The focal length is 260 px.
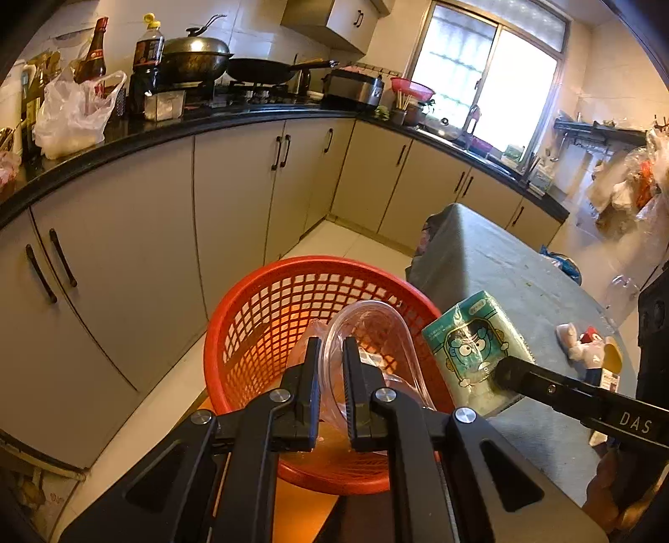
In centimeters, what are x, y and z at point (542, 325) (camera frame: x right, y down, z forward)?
(31.3, 7.1, 28.2)

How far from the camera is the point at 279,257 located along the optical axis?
132.3 centimetres

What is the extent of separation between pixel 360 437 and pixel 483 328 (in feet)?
0.382

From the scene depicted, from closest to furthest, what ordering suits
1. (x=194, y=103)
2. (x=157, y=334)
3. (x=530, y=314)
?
(x=530, y=314)
(x=194, y=103)
(x=157, y=334)

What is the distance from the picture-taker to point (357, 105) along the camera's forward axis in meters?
1.250

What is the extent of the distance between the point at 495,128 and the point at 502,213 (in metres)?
0.814

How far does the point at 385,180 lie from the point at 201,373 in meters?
1.404

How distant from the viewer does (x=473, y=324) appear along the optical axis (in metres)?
0.146

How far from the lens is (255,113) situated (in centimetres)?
58.8

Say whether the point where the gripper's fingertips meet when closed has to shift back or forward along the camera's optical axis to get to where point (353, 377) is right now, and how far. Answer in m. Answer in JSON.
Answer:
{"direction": "back", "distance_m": 0.043}

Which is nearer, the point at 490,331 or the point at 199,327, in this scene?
the point at 490,331

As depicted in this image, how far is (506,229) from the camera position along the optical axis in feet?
4.245

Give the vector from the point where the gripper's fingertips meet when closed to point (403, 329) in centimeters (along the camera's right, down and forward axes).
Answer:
(4.3, -0.3, 1.9)

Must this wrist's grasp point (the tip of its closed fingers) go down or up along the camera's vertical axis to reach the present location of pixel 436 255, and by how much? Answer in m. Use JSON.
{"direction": "up", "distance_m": 0.083}

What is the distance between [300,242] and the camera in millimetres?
1526

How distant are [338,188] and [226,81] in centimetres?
98.7

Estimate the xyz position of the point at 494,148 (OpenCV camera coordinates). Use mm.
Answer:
(1247, -1003, 1498)

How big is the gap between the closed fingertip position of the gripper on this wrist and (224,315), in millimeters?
90

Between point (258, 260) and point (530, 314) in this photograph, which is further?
point (258, 260)

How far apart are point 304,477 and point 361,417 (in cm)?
7.7

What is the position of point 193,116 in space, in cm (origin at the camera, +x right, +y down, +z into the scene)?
(-30.9, -36.0, 42.7)

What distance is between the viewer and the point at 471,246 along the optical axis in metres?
0.387

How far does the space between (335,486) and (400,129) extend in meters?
1.551

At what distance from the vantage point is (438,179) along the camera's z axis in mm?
1328

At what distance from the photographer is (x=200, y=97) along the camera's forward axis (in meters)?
0.572

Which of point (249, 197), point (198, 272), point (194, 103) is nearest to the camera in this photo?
point (194, 103)

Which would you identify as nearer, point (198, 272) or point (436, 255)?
point (436, 255)
